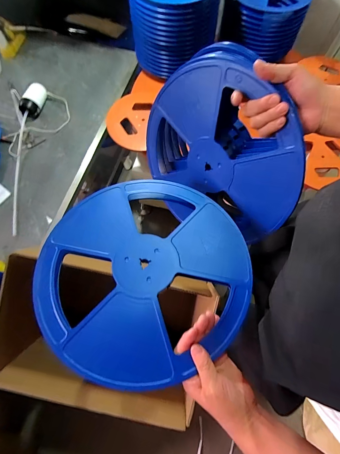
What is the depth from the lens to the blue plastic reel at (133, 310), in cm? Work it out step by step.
Edge pixels: (32, 283), (252, 283)
Physical size across the view ≈ 34.2 cm
Apparent size = 252 − 32 = 220 px
Focal length ≈ 250 px
Distance from the camera = focal length × physical size ÷ apparent size = 250 × 34.2 ÷ 220 = 38.9 cm
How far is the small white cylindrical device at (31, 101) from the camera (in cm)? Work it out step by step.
Edge pixels: (38, 83), (23, 115)
Physical size across the view ≈ 14.9 cm
Apparent size = √((38 − 23)² + (115 − 83)²) = 35 px
Distance from the camera = focal length × physical size ÷ apparent size = 250 × 14.9 ÷ 35 = 106.4 cm
